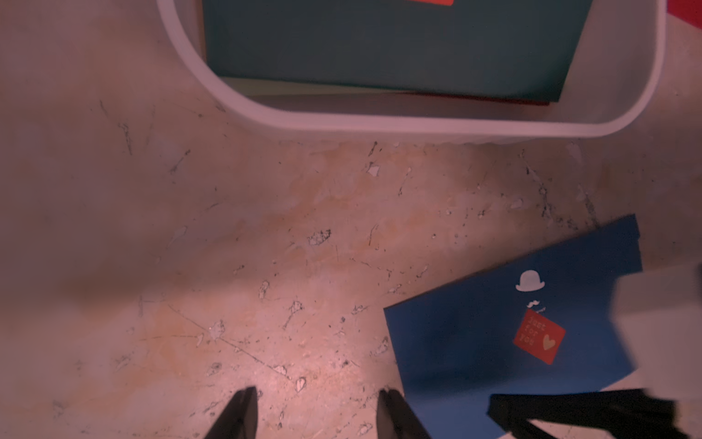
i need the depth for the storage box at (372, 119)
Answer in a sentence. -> The picture puts the storage box at (372, 119) at a depth of 12.7 centimetres.
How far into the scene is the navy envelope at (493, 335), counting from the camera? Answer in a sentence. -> The navy envelope at (493, 335) appears at a camera distance of 22.5 centimetres.
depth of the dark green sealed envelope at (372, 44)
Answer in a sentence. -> From where the picture was taken, the dark green sealed envelope at (372, 44) is about 16.9 centimetres away.
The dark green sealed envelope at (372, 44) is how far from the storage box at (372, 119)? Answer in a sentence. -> A straight line from the storage box at (372, 119) to the dark green sealed envelope at (372, 44) would be 6.6 centimetres long.
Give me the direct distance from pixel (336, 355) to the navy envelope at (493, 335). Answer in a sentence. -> The distance separating pixel (336, 355) and the navy envelope at (493, 335) is roughly 11.4 centimetres.
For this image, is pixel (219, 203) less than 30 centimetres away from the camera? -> yes
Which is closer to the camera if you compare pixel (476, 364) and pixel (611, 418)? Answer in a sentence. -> Of pixel (476, 364) and pixel (611, 418), the one in front from the camera's view is pixel (611, 418).
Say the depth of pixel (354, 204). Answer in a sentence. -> Pixel (354, 204) lies at roughly 19.7 centimetres from the camera.
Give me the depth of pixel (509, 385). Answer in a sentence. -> The estimated depth of pixel (509, 385) from the camera is 22.9 centimetres.
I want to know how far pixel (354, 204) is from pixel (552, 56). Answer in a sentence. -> The distance separating pixel (354, 204) and pixel (552, 56) is roughly 14.5 centimetres.
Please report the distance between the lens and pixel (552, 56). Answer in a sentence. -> From the lens, pixel (552, 56) is about 20.0 centimetres away.
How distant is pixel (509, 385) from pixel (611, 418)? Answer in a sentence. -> Pixel (611, 418) and pixel (509, 385) are 8.0 centimetres apart.
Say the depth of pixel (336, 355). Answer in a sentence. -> The range from the camera to pixel (336, 355) is 19.1 centimetres.
